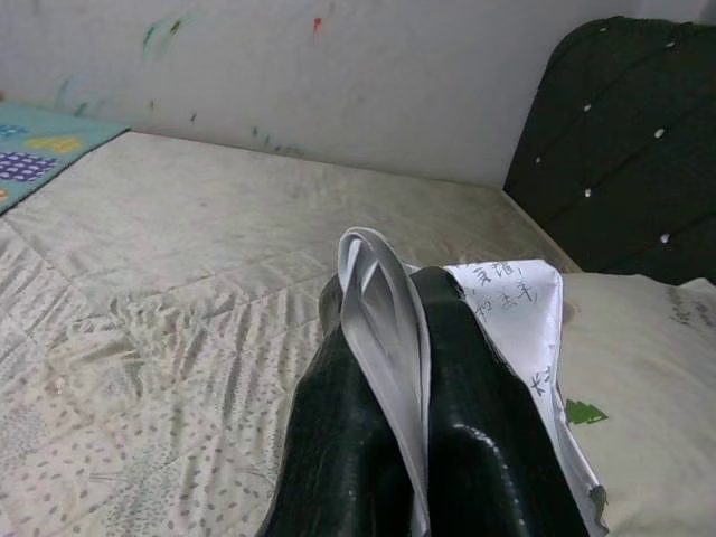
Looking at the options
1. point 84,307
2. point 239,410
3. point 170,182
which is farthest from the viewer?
point 170,182

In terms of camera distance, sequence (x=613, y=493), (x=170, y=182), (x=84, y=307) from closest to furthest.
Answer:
1. (x=613, y=493)
2. (x=84, y=307)
3. (x=170, y=182)

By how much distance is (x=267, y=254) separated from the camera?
86.8 cm

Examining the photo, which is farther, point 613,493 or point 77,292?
point 77,292

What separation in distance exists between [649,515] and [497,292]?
43.1 centimetres

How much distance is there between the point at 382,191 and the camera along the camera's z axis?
4.115 ft

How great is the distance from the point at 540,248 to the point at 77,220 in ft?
3.35

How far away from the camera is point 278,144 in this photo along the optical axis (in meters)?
1.37

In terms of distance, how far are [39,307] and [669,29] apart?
1.28 metres

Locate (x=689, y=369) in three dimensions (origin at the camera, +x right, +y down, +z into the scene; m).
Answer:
(0.389, 0.120, 0.528)

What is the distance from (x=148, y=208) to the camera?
0.93 metres

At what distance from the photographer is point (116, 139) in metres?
1.21

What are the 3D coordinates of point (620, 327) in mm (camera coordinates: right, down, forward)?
(352, 81, 602)

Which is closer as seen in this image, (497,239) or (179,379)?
(179,379)

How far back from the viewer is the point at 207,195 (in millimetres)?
1032

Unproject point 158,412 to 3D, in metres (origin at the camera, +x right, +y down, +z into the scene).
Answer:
(-0.229, 0.169, 0.528)

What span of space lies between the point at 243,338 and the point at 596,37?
113.0 centimetres

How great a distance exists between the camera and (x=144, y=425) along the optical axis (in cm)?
51.0

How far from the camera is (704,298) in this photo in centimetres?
72.2

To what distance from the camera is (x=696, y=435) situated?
0.45 meters

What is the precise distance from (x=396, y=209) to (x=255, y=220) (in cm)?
37.6

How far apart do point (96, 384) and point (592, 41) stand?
50.86 inches

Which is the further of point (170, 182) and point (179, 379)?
point (170, 182)
